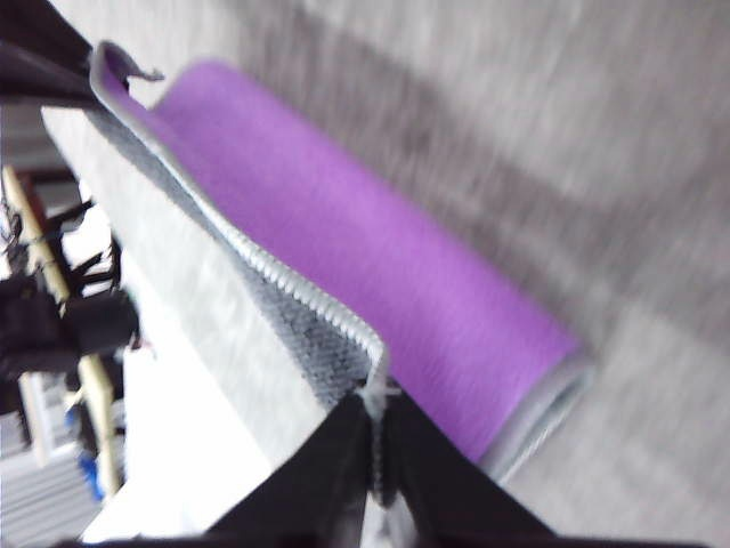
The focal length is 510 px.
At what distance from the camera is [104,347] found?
53.3 centimetres

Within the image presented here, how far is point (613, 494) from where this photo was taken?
152mm

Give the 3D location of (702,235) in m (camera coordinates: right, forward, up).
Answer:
(0.076, 0.120, 0.009)

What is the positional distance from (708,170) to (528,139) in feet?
0.16

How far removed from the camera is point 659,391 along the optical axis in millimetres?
135

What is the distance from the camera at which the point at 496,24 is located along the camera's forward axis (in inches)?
5.91

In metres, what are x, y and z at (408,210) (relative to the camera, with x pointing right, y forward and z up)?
(0.012, 0.188, 0.023)

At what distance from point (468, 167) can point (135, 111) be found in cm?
13.8

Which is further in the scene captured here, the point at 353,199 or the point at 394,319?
the point at 353,199

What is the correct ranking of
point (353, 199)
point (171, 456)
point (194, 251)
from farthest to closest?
1. point (171, 456)
2. point (194, 251)
3. point (353, 199)

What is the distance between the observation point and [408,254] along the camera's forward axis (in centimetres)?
17.5

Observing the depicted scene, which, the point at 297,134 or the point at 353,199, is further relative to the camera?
the point at 297,134

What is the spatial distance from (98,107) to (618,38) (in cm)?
21.1

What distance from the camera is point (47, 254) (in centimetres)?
121.5

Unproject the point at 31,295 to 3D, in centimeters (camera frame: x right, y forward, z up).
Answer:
(-33.3, 50.2, -2.2)

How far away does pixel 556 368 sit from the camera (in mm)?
143

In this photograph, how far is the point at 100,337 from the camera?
0.53 meters

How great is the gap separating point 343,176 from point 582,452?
0.13 metres

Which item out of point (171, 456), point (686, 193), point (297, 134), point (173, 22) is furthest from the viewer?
point (171, 456)

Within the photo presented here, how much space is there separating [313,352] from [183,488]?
473mm

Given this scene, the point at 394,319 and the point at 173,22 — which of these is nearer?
the point at 394,319

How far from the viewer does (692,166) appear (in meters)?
0.12

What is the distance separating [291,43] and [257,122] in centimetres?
3.8
